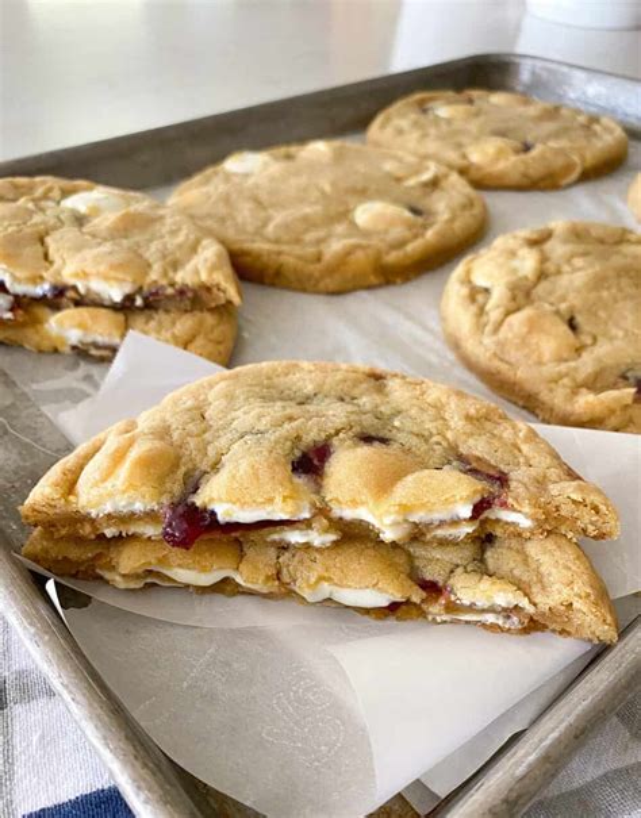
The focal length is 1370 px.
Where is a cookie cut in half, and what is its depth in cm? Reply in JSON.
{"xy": [334, 500], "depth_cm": 24.7}
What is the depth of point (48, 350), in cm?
33.2
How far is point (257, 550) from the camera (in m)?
0.254
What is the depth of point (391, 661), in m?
0.242
